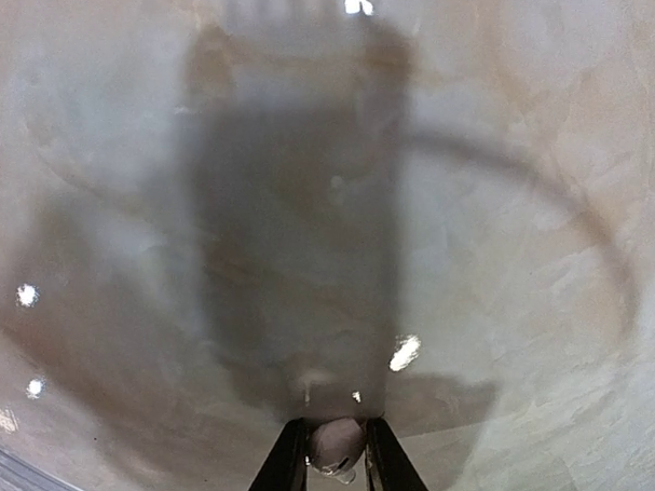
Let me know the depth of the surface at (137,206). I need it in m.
0.064 m
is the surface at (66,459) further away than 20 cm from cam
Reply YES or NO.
NO
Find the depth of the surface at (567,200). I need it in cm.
6.4 cm
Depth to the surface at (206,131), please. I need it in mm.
58 mm
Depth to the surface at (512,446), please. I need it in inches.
4.1 in
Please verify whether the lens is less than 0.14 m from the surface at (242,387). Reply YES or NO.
YES
